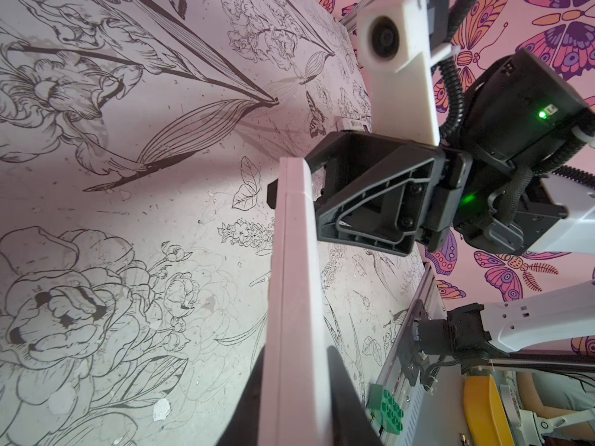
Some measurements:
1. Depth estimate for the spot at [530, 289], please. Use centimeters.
66.3 cm
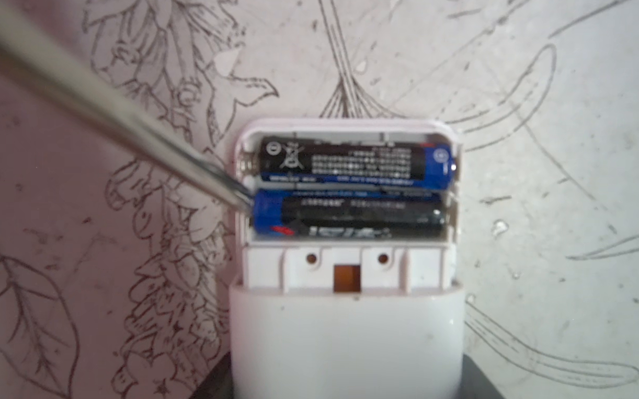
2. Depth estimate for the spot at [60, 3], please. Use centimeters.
8.5 cm
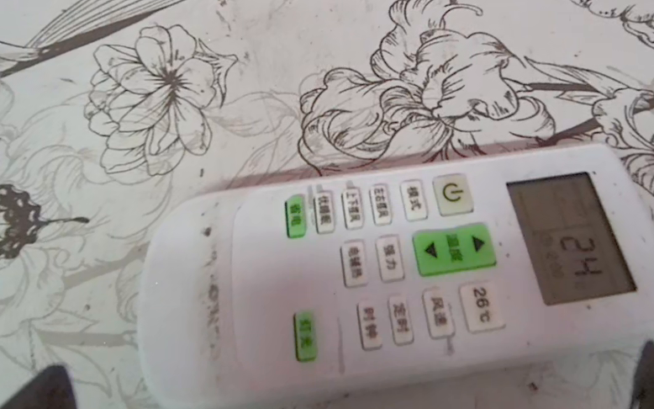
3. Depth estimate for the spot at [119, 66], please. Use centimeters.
21.9 cm
